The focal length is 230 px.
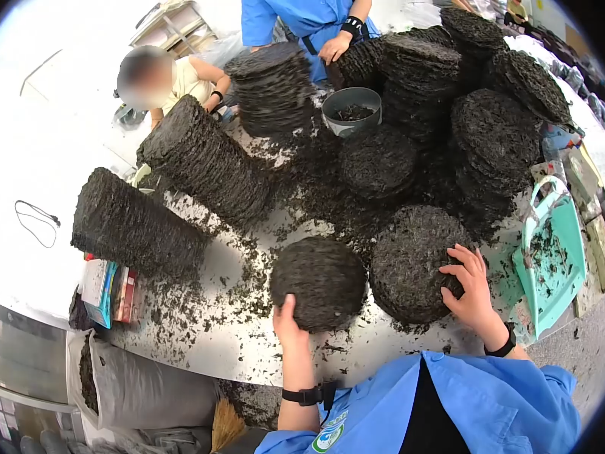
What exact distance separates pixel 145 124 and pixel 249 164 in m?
1.492

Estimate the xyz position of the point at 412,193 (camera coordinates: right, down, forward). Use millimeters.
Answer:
(274, -84, 531)

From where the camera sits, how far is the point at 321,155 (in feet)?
2.301

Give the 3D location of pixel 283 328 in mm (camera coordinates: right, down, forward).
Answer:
(-36, 198, 423)

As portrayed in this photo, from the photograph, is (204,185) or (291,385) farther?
(204,185)

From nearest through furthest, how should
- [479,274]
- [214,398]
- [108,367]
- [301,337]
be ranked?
[479,274] < [301,337] < [108,367] < [214,398]

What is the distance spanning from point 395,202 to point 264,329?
462 mm

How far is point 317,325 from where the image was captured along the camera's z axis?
441 millimetres

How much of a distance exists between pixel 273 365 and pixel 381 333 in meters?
0.272

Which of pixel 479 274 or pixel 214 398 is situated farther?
pixel 214 398

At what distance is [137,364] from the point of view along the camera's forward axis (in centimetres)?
80.4

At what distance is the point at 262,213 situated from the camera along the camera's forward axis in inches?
28.40

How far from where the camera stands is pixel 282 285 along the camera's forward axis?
1.568ft

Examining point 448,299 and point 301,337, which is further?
point 301,337

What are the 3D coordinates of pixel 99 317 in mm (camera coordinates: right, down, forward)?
(-925, 411, 704)

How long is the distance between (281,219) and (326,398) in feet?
1.613

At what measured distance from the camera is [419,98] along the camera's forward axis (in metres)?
0.467

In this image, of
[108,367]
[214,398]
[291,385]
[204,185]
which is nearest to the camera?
[291,385]

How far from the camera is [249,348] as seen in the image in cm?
54.5

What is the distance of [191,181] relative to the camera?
20.52 inches

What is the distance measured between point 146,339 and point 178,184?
647 millimetres

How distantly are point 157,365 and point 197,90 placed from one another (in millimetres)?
1493

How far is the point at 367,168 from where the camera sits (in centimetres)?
53.6
